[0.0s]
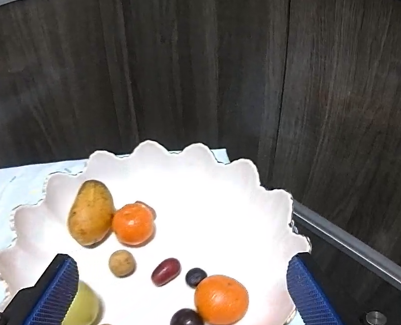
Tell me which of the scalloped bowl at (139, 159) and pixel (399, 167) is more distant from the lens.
the scalloped bowl at (139, 159)
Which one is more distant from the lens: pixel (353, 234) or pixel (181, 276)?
pixel (353, 234)
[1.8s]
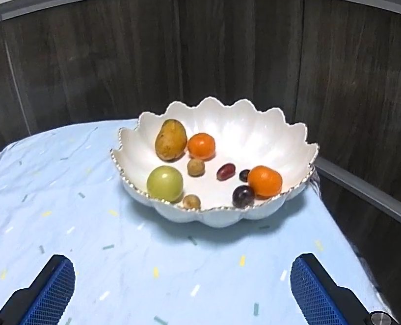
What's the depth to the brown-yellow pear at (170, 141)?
465 mm
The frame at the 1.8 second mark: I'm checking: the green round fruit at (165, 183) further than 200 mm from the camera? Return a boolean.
true
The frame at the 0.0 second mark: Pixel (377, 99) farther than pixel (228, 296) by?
54 mm
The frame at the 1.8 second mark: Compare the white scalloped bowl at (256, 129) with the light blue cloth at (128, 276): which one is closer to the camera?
the light blue cloth
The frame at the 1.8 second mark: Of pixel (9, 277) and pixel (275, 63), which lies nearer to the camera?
pixel (9, 277)
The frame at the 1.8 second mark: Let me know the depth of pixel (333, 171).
556 mm
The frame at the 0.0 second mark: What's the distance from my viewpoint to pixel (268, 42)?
351 mm
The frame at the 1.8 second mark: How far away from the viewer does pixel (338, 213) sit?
581 mm
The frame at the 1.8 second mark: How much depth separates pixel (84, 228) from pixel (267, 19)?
167 mm
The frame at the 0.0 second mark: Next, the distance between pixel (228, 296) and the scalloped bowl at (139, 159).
199 mm
